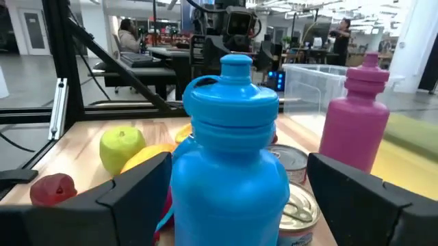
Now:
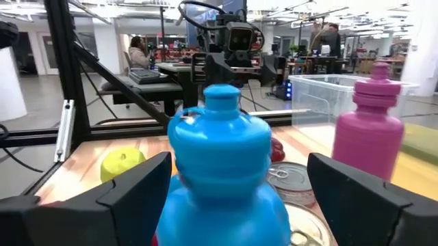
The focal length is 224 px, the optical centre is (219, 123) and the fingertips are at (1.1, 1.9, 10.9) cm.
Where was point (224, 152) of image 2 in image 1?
[237, 111]
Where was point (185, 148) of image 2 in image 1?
[202, 107]
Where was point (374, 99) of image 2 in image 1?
[364, 85]
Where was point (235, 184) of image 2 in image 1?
[245, 141]
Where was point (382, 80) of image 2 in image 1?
[373, 68]
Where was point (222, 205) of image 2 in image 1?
[231, 161]
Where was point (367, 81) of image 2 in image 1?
[358, 68]
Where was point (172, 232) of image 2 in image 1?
[184, 185]
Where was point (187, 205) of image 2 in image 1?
[198, 160]
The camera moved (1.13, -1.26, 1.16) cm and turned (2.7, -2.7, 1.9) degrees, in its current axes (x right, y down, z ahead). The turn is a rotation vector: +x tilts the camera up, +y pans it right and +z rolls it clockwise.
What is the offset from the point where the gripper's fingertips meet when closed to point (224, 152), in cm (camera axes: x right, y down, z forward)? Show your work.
Same point in image 1: (237, 111)
Lens distortion: small
Corrected for the turn = (237, 111) rotated by (-2.7, 2.7, -1.9) degrees = (247, 121)
Parallax in y = 121 − 152 = -31 px
Pixels from centre = 121 − 123 = -2 px
Depth = (focal length × move down − pixels from centre × move ahead) ÷ parallax = (224 × (-1.26) − (-2) × 1.16) ÷ (-31) = (-282.24 − (-2.32)) ÷ (-31) = -279.92 ÷ (-31) = 9.0 cm
Right of the camera = (x − centre x) × depth ÷ focal length = (224 − 219) × 9.0 ÷ 224 = 0.2 cm
Down from the camera = (y − centre y) × depth ÷ focal length = (152 − 123) × 9.0 ÷ 224 = 1.2 cm
From the fingertips = (right, down, depth) − fingertips = (0.2, 1.2, 9.0) − (1.1, 1.9, 10.9) = (-0.9, -0.7, -1.9) cm
If I closed now, would that point be between the fingertips? maybe
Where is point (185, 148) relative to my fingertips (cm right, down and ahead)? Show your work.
Same point in image 1: (202, 107)
Lens distortion: small
Corrected for the turn = (202, 107) rotated by (-2.7, 2.7, -1.9) degrees = (212, 118)
Parallax in y = 118 − 148 = -30 px
Pixels from centre = 118 − 123 = -5 px
Depth = (focal length × move down − pixels from centre × move ahead) ÷ parallax = (224 × (-1.26) − (-5) × 1.16) ÷ (-30) = (-282.24 − (-5.8)) ÷ (-30) = -276.44 ÷ (-30) = 9.2 cm
Right of the camera = (x − centre x) × depth ÷ focal length = (185 − 219) × 9.2 ÷ 224 = -1.4 cm
Down from the camera = (y − centre y) × depth ÷ focal length = (148 − 123) × 9.2 ÷ 224 = 1.0 cm
From the fingertips = (right, down, depth) − fingertips = (-1.4, 1.0, 9.2) − (1.1, 1.9, 10.9) = (-2.5, -0.9, -1.7) cm
If I closed now, would that point be between the fingertips? maybe
